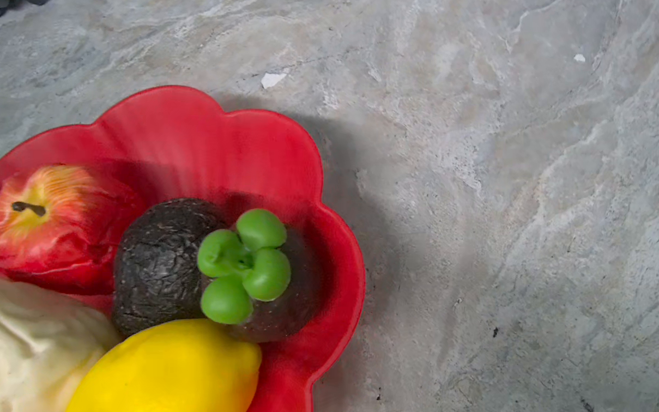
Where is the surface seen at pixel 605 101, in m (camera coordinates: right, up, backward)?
(0.203, 0.073, -0.240)

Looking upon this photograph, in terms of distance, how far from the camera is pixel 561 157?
0.231m

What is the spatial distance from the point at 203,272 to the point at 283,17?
0.247 m

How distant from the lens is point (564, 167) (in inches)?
8.96

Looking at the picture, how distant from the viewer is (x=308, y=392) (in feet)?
0.546

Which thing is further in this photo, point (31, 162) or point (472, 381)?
point (31, 162)

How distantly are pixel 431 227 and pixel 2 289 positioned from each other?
22.0 centimetres

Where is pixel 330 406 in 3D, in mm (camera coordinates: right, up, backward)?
(2, -107, -207)

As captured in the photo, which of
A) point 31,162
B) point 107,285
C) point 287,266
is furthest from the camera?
point 31,162

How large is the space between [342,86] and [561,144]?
172 millimetres

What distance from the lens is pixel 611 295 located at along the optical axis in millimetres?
188

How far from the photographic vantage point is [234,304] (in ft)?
0.565

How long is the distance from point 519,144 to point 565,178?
39mm

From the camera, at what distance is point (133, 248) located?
21.5cm

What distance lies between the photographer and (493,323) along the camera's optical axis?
0.200 metres

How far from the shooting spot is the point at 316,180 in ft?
0.692

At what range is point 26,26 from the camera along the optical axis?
42.3cm

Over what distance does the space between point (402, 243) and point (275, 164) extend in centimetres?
9.3

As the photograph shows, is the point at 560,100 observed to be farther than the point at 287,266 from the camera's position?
Yes

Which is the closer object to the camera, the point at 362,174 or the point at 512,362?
the point at 512,362

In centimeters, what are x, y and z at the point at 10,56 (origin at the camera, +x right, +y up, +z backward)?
(-27.9, 12.4, -40.8)

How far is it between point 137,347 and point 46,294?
0.218 ft

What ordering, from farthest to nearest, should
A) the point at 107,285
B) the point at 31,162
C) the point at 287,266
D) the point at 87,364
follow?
the point at 31,162 > the point at 107,285 > the point at 87,364 > the point at 287,266
